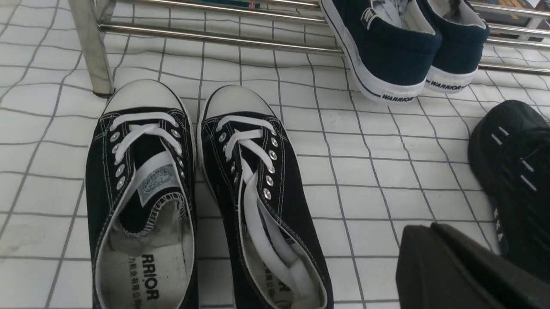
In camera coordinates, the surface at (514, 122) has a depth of 44.0 cm.
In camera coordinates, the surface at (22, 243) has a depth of 30.2 cm.
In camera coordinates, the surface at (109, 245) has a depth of 27.1 cm.
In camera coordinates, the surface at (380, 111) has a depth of 49.3 cm.
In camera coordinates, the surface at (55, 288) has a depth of 28.5 cm.
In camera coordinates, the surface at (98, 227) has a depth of 25.9 cm.
